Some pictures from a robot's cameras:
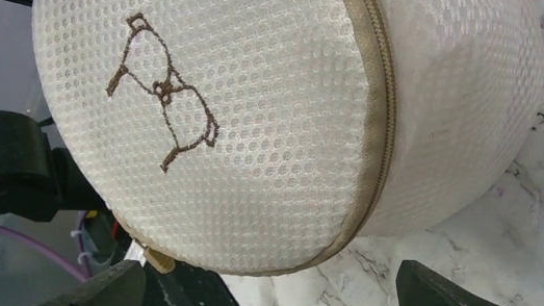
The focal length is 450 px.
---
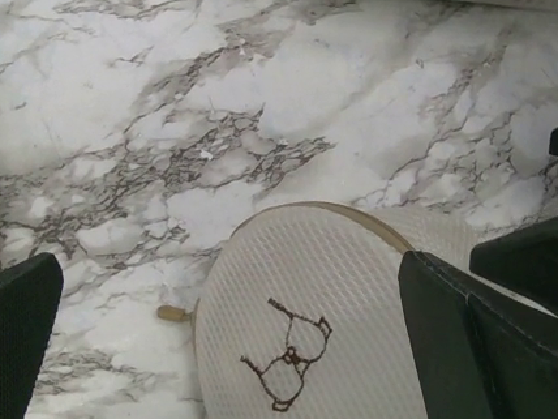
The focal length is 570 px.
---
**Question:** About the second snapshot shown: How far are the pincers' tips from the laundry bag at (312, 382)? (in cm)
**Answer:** Close to 15.0 centimeters.

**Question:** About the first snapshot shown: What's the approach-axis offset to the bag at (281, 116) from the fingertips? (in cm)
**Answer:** Something like 3.1 centimeters.

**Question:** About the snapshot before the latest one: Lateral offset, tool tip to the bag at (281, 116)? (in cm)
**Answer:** 0.5 centimeters to the right, roughly.

